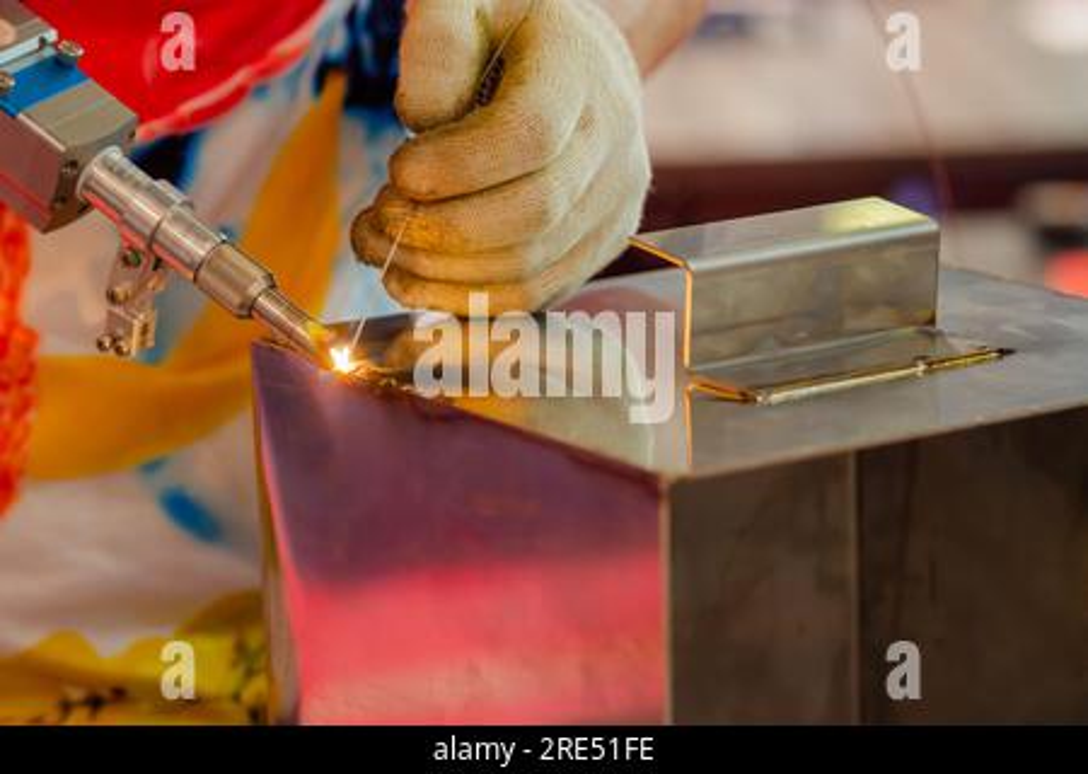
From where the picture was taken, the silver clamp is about 41.4 in away.
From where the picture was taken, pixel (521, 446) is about 38.4 in away.
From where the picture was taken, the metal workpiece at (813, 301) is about 41.7 in away.
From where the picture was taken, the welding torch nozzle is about 40.5 in away.
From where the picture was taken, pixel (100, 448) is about 47.1 in away.
